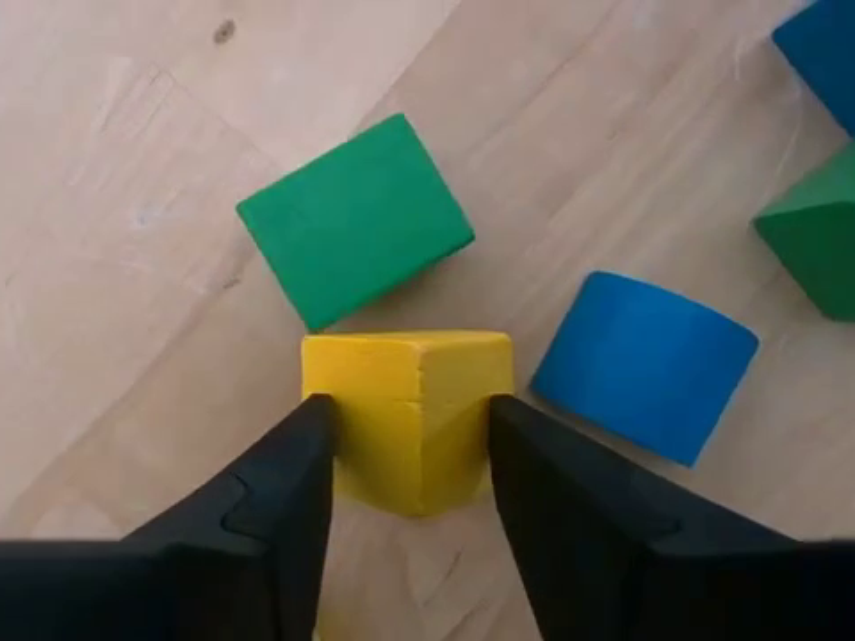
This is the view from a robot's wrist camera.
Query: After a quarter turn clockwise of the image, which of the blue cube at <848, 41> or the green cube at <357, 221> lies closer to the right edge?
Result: the blue cube
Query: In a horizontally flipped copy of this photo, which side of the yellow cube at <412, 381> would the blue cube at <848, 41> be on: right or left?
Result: left
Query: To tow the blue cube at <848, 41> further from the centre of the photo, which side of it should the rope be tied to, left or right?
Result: right
